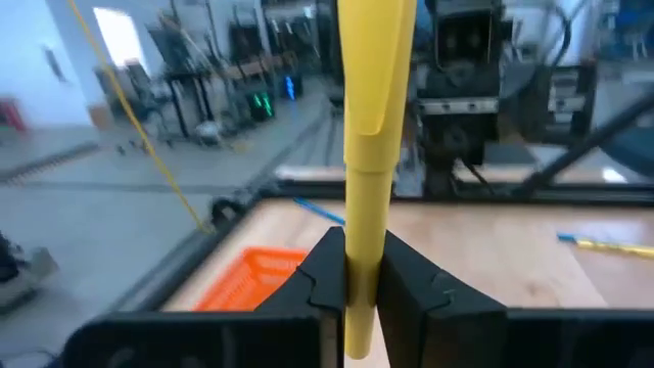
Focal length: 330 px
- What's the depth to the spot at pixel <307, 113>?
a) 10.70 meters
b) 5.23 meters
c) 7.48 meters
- b)
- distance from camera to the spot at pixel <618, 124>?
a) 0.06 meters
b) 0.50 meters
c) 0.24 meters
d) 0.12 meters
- b)
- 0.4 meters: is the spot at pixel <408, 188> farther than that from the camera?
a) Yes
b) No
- a)
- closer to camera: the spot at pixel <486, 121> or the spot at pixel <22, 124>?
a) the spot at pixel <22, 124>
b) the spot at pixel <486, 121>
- b)
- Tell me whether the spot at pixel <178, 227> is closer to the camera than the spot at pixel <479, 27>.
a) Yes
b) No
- b)
